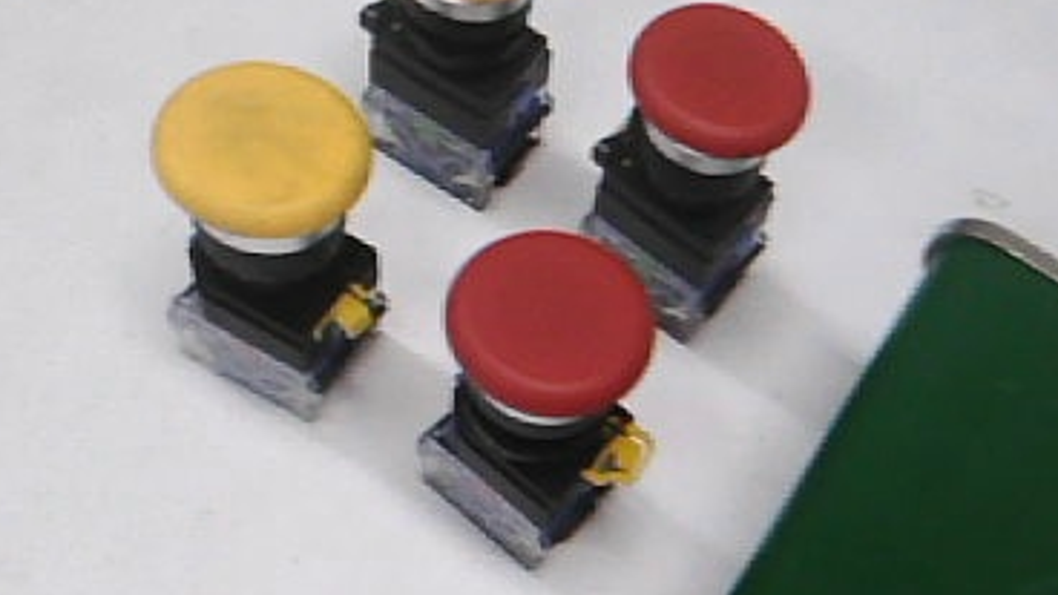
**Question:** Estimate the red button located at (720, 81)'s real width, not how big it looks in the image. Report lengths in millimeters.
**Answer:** Approximately 37 mm.

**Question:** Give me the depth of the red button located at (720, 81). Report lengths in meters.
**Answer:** It's roughly 0.286 m from the lens.

